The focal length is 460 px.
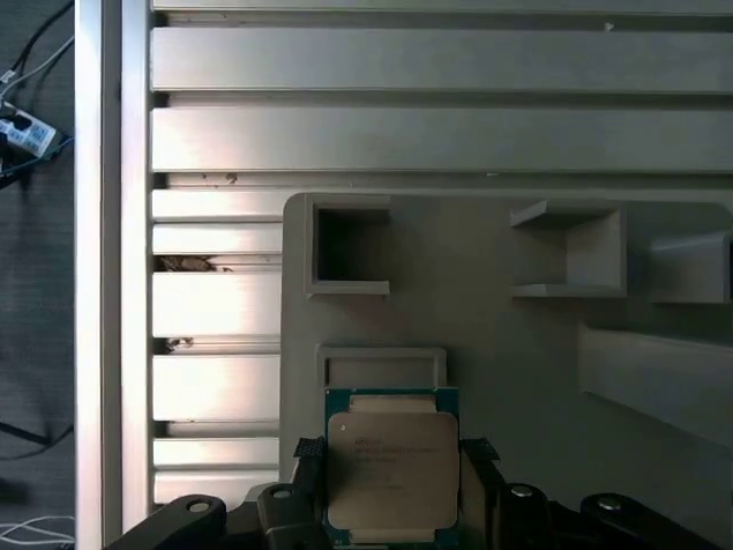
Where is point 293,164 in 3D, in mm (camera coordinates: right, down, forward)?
(-35, -53, 221)

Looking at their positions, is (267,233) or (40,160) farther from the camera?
(40,160)

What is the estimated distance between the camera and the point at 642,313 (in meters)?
0.22

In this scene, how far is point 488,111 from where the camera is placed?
0.735 ft

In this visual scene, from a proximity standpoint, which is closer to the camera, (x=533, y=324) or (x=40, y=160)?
(x=533, y=324)

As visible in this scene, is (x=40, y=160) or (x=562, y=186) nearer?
(x=562, y=186)

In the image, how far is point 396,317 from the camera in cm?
21.3

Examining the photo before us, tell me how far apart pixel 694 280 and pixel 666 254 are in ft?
0.07

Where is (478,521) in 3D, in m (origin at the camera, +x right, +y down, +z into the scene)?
(0.030, 0.065, 0.119)

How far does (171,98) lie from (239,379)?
14.1cm

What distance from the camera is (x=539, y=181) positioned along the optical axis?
22.5 cm

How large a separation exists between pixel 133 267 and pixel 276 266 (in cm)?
6.8

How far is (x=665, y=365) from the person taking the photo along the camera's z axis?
15.6 cm

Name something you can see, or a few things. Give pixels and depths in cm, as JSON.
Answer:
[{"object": "slotted aluminium table", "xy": [435, 102], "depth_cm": 22.5}, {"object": "grey plastic holder", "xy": [492, 343], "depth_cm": 21.4}, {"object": "cpu", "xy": [394, 472], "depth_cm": 14.1}]

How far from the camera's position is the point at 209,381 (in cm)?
21.7

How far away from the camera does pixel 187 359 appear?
0.22 meters

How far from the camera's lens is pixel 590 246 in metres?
0.20

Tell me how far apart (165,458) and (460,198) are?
187mm
